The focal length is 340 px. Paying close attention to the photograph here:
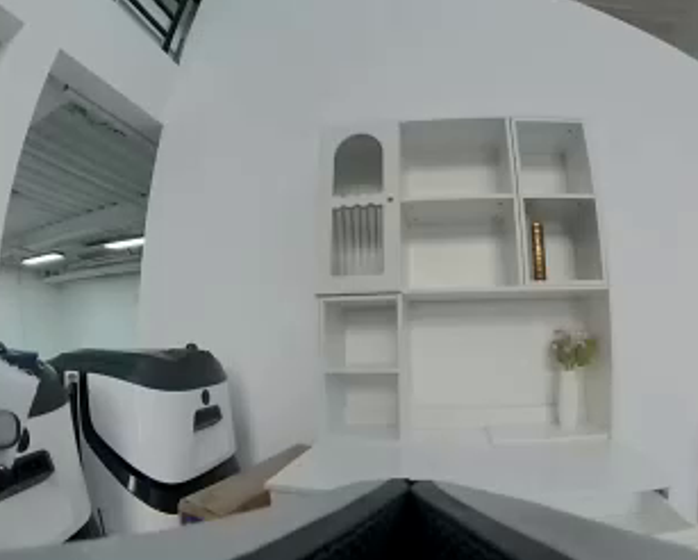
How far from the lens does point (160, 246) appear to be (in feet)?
5.64

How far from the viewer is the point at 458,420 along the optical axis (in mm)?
1189

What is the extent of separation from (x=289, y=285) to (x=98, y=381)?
2.592ft

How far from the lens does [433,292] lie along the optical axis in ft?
3.56

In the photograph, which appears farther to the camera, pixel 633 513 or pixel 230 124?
pixel 230 124

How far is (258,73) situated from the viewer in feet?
5.77

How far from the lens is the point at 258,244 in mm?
1549

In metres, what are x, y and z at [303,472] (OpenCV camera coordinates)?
(-0.136, 0.505, 0.844)

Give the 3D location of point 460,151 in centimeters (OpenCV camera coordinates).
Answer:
(44.8, -54.6, 135.2)

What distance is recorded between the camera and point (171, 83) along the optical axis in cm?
201.2

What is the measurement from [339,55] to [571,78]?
1146 mm

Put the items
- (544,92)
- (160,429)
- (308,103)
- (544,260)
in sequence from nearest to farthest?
1. (160,429)
2. (544,260)
3. (544,92)
4. (308,103)

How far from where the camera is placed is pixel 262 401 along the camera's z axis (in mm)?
1428

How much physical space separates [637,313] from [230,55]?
8.101 feet

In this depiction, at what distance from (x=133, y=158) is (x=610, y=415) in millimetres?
3245

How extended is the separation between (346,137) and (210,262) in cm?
84.9

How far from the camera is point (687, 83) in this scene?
3.810ft

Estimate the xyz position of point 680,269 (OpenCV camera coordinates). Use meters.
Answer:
(1.384, -0.078, 1.049)

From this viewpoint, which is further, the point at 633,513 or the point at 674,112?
the point at 674,112

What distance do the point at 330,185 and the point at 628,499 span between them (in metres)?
1.33

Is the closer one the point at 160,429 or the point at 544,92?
the point at 160,429

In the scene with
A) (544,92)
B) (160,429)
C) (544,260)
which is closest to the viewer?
(160,429)

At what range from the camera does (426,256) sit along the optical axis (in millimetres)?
1340
